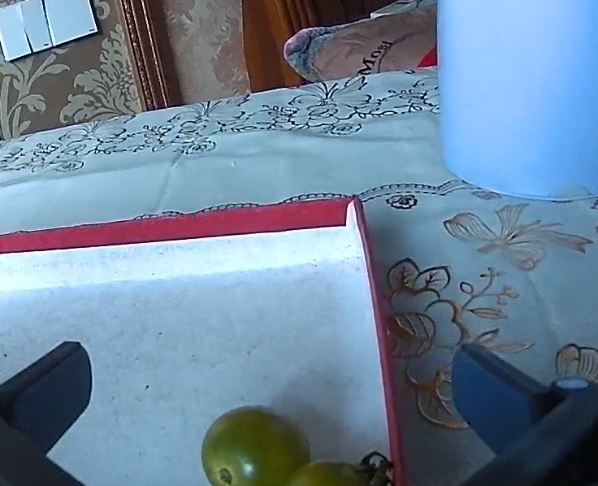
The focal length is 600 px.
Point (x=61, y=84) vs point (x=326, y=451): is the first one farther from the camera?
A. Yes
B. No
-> A
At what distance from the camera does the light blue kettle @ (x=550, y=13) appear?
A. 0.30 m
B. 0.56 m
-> A
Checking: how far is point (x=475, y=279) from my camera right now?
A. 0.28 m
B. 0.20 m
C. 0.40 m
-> A
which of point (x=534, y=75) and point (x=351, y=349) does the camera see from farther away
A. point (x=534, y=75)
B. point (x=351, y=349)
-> A
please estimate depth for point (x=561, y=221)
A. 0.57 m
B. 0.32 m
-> B
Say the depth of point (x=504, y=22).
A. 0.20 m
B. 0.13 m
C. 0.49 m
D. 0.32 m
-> D
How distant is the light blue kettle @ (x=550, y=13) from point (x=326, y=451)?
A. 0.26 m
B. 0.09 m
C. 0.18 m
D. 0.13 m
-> A
